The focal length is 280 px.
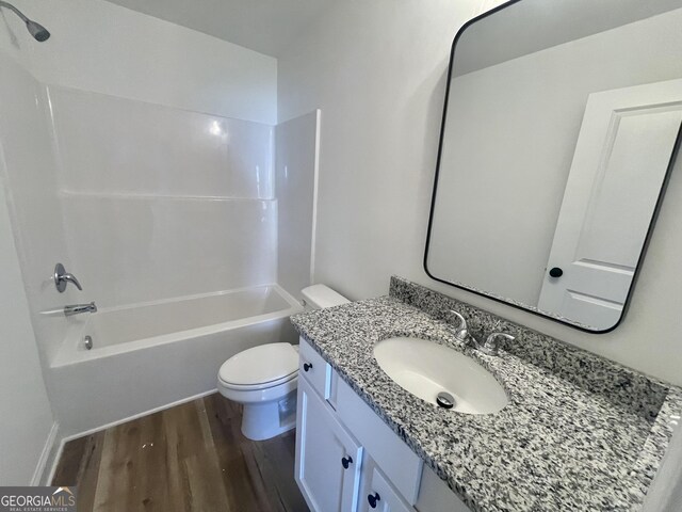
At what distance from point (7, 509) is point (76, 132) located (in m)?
1.97

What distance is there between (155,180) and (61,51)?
0.85 meters

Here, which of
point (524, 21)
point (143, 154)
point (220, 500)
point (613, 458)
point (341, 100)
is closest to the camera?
point (613, 458)

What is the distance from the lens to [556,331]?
83cm

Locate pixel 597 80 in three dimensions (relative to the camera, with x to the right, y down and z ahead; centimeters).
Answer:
(66, -45, 71)

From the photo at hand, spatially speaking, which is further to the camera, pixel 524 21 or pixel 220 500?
pixel 220 500

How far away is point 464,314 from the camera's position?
1.03 meters

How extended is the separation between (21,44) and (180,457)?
239 cm

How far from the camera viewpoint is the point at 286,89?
7.35 feet

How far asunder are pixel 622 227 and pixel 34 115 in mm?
2655

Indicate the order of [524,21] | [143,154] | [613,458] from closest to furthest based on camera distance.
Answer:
1. [613,458]
2. [524,21]
3. [143,154]

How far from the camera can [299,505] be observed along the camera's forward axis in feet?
4.03

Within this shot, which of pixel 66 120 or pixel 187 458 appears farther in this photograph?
pixel 66 120

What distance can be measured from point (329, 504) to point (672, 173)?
4.44ft

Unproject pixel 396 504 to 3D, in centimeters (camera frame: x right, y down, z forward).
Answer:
(13, 58, 65)

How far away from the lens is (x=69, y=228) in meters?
1.84

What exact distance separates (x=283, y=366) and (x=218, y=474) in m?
0.56

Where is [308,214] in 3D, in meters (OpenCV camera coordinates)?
(-0.24, -0.30, 2.03)

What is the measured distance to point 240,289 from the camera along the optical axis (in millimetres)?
2594

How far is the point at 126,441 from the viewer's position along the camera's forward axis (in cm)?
147

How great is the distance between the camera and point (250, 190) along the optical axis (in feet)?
8.15

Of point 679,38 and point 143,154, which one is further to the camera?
point 143,154

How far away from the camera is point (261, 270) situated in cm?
267
